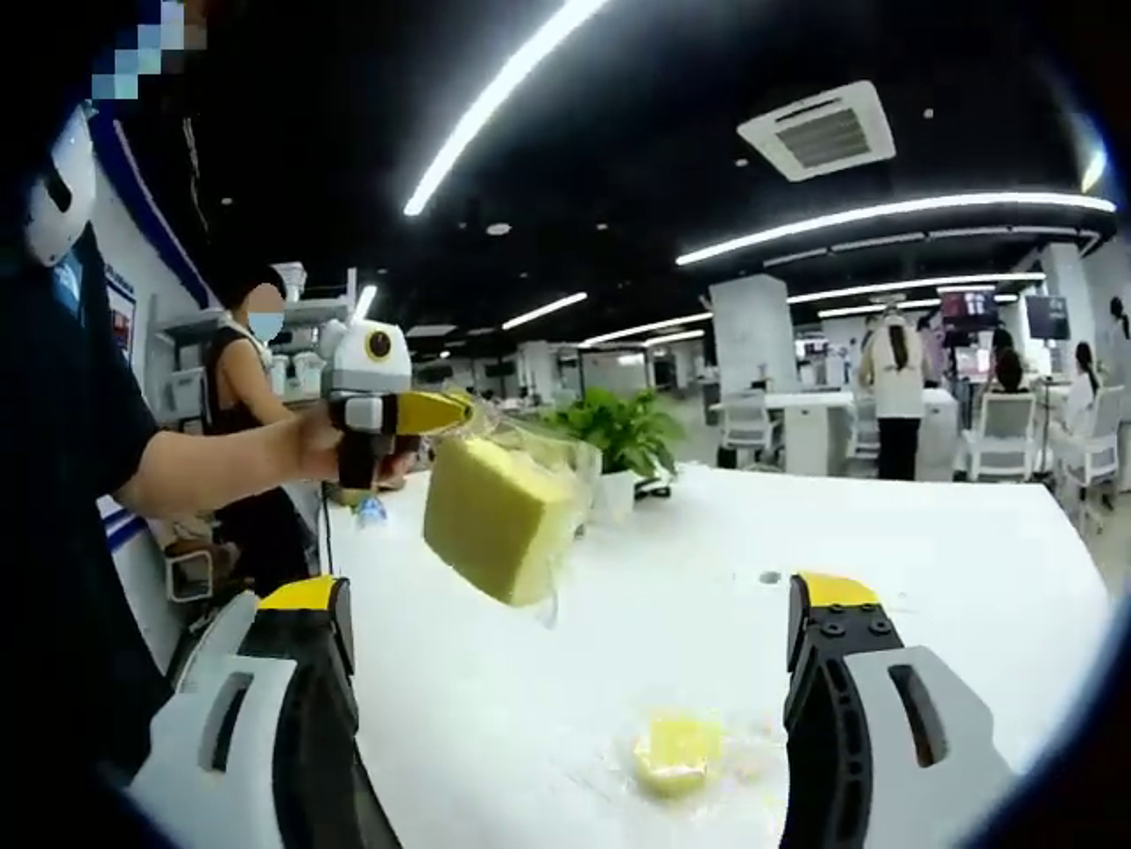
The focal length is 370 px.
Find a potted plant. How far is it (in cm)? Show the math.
Pixel: (630, 428)
Edges: (586, 390), (645, 478)
Size in pixels = √((645 − 586)² + (478 − 390)²) = 106 px
Actual size ≈ 23.1 cm
Distance = focal length × actual size / size in pixels = 370 × 23.1 / 106 = 80.6 cm
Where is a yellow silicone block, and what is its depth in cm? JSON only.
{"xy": [500, 512], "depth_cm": 17.0}
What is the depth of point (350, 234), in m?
2.757
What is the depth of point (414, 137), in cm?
178.5
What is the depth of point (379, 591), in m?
0.582
